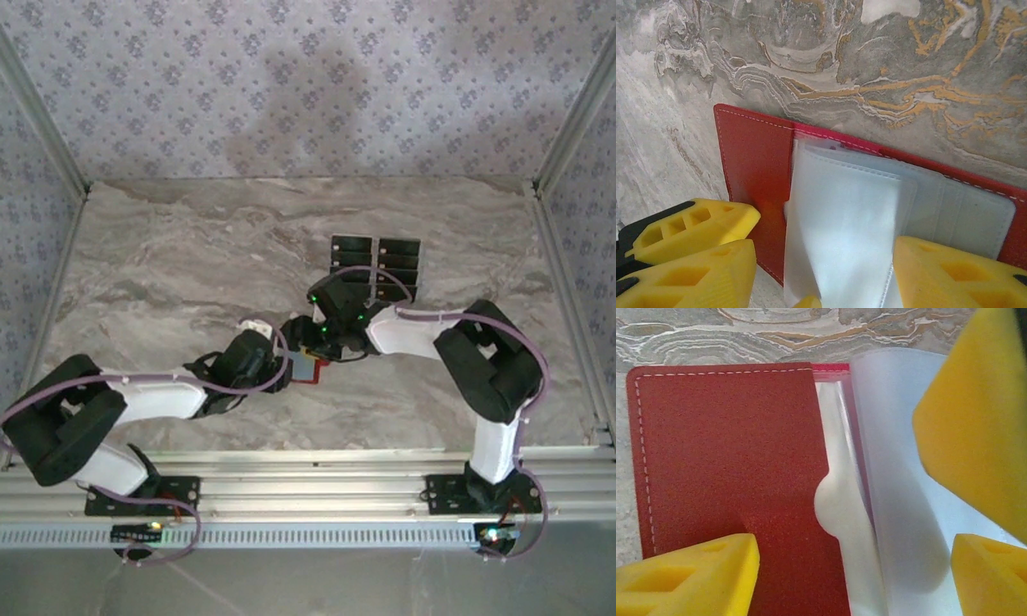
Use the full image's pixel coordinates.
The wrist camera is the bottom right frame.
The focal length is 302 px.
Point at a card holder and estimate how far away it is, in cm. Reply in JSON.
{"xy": [731, 460], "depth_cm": 9.8}
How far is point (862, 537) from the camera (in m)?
0.102
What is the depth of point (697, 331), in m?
0.113
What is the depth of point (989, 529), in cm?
11.0
